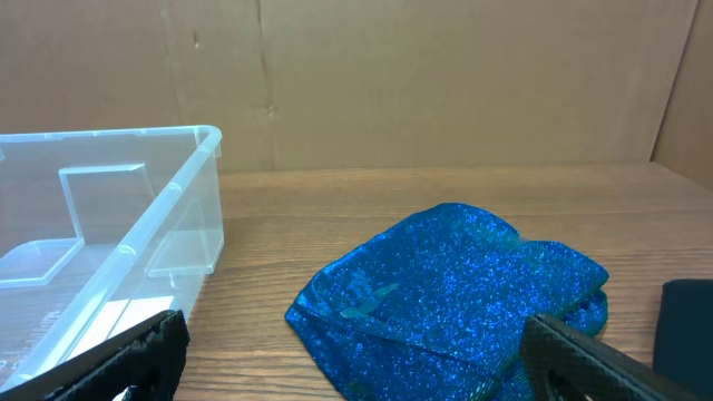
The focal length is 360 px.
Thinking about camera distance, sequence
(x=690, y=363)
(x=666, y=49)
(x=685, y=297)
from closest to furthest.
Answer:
(x=690, y=363)
(x=685, y=297)
(x=666, y=49)

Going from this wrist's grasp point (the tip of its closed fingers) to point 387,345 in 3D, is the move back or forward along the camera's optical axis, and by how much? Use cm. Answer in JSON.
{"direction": "forward", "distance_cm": 17.2}

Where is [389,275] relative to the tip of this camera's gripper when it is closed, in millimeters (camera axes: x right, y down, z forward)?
(33, 34, 232)

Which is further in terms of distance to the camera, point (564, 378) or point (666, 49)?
point (666, 49)

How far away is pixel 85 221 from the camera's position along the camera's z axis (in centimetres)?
42.2

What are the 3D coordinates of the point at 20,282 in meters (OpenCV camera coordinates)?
(-0.346, 0.087, 0.372)

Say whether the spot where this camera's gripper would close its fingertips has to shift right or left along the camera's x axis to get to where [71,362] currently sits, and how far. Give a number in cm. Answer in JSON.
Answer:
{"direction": "left", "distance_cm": 5.1}

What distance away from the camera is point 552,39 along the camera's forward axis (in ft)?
1.820

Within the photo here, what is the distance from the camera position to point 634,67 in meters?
0.574

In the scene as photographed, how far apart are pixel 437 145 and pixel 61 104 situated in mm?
624

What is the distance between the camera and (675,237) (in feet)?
1.403

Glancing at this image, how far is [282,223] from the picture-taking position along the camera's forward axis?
47.7cm

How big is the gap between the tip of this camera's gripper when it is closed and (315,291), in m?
0.231

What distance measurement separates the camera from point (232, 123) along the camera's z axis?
0.604 m

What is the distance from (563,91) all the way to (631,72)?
0.108 meters

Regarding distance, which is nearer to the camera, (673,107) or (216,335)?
(216,335)

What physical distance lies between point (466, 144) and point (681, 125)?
1.119 feet

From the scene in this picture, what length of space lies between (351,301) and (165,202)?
0.546ft

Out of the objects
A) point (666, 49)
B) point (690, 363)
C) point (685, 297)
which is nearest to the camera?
point (690, 363)

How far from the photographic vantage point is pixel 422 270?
1.083 feet

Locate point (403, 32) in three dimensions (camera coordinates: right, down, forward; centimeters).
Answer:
(7.7, -25.3, 54.8)

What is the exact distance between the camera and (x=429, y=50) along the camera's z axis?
560 mm

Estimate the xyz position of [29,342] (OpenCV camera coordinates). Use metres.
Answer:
(-0.279, 0.124, 0.309)

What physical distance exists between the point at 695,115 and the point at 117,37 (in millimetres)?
901

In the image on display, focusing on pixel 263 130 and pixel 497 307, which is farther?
pixel 263 130

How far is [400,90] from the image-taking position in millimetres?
586
